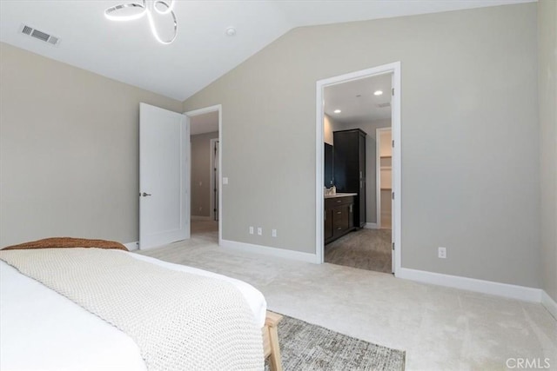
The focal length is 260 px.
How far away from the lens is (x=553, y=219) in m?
1.97

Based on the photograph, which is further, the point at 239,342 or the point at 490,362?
the point at 490,362

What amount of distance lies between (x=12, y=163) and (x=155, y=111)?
186 centimetres

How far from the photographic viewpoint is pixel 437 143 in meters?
2.63

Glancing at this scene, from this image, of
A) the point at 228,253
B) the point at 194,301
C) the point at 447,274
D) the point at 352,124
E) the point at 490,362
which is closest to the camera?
the point at 194,301

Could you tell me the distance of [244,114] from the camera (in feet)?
13.2

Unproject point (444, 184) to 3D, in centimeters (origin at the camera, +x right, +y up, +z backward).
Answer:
(165, 1, -260)

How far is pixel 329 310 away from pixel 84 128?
3736mm

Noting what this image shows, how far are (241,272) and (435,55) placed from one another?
307cm

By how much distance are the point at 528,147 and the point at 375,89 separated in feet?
8.28

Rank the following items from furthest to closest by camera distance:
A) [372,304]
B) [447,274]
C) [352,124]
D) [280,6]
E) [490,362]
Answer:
[352,124], [280,6], [447,274], [372,304], [490,362]

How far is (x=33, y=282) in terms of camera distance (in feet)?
3.50

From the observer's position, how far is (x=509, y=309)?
6.83 feet

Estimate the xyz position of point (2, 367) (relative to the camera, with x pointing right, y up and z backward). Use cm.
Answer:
(-60, -40, -57)

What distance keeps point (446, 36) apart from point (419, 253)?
2.20 meters

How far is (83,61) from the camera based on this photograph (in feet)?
10.9

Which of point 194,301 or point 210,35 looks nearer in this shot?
point 194,301

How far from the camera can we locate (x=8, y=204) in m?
2.85

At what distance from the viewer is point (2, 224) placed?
281cm

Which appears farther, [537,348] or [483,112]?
[483,112]

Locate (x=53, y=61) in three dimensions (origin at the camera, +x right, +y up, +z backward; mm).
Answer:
(-2745, 1519, -3197)

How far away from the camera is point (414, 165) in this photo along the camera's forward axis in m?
2.75

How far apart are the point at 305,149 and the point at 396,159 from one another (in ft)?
3.71
